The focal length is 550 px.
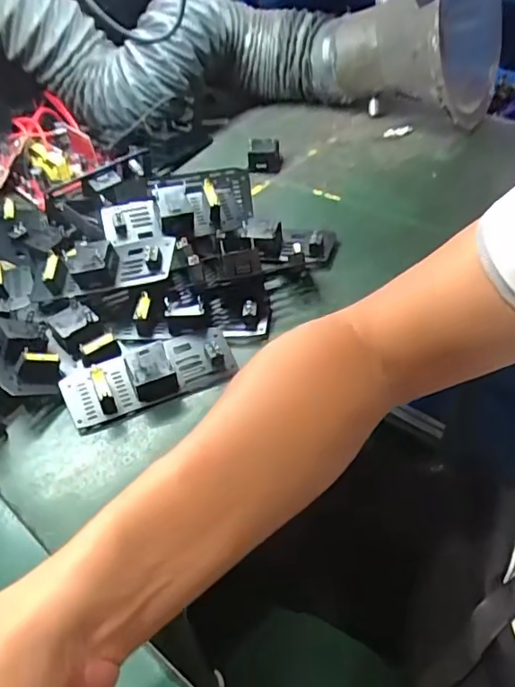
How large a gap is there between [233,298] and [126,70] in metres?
0.38

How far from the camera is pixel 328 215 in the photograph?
62.4cm

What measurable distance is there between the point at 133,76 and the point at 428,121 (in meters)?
0.38

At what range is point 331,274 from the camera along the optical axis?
21.85 inches

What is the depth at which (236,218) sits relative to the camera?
602 millimetres

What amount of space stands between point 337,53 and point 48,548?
2.321ft

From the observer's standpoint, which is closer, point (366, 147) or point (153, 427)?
point (153, 427)

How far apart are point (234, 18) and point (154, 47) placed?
0.476 feet

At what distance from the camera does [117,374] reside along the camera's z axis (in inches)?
17.95

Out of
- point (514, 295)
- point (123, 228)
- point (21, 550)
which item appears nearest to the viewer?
point (514, 295)

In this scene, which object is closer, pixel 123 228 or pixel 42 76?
pixel 123 228

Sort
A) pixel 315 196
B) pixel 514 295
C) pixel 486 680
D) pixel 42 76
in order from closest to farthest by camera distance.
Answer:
pixel 514 295
pixel 486 680
pixel 315 196
pixel 42 76

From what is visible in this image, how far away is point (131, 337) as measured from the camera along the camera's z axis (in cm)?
50.3

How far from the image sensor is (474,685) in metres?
0.42

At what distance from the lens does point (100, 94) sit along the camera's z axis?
0.74 m

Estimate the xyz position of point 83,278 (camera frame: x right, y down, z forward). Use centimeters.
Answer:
(-15.7, -5.7, 49.5)

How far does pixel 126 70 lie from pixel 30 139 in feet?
0.48

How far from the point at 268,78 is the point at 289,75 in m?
0.04

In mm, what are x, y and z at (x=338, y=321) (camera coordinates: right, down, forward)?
(49, -12, 342)

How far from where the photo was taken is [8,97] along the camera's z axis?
0.78m

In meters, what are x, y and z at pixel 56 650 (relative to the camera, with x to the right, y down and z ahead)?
(-0.071, 0.108, 0.181)

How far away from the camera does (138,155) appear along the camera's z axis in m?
0.65
